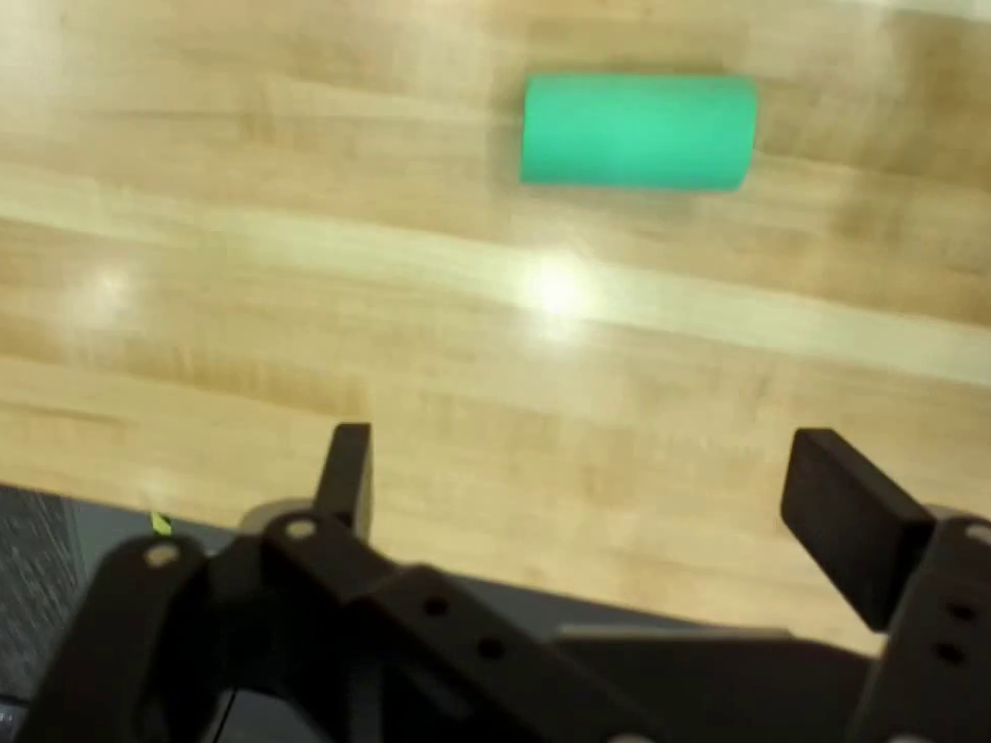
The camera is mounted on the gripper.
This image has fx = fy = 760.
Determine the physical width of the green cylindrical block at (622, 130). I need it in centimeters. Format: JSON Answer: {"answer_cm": 3.6}
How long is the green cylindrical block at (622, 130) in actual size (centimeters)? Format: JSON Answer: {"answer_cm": 7.3}
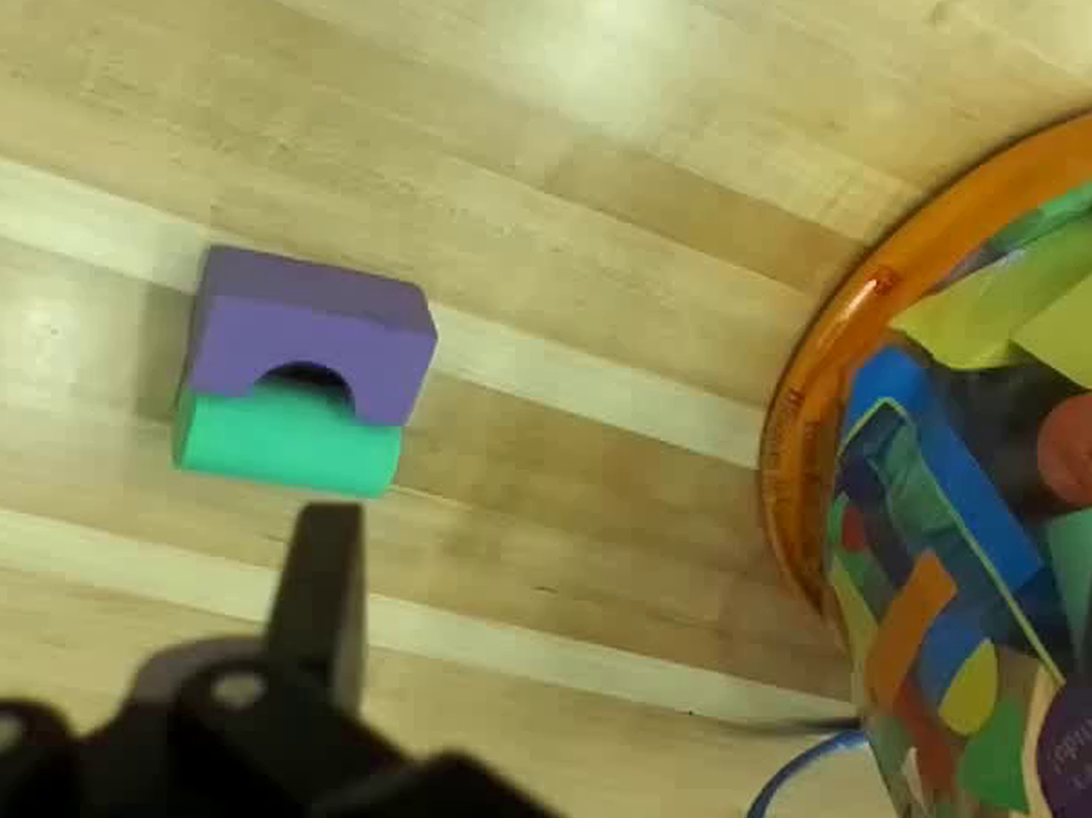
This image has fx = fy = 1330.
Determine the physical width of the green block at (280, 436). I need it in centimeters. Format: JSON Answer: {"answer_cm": 3.5}
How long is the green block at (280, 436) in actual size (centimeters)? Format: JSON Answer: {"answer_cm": 7.5}
